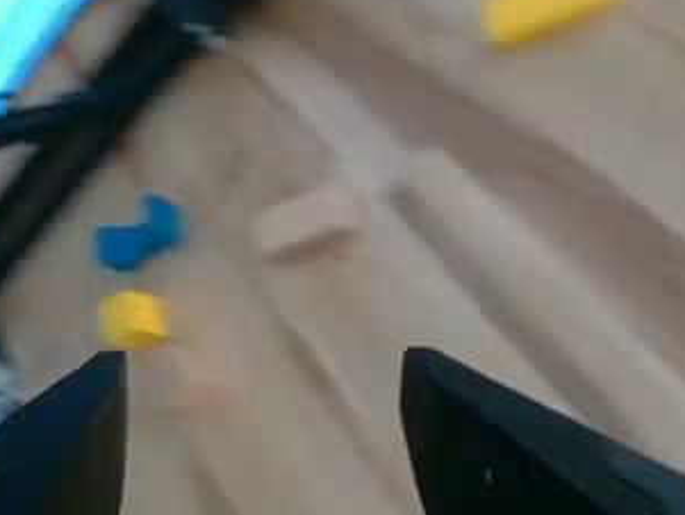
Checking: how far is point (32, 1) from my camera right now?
I'd estimate 755 millimeters.
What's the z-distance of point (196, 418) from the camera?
About 470 millimeters from the camera.
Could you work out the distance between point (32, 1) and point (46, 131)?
Around 299 millimeters.
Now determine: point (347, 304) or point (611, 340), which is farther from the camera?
Point (347, 304) is further away.
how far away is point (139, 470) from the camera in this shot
Around 481 millimeters.
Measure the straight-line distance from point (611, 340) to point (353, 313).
Roughly 135 millimeters in a straight line.
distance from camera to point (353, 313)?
Roughly 437 millimeters from the viewpoint.
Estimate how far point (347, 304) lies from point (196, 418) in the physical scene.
They're about 126 millimeters apart.
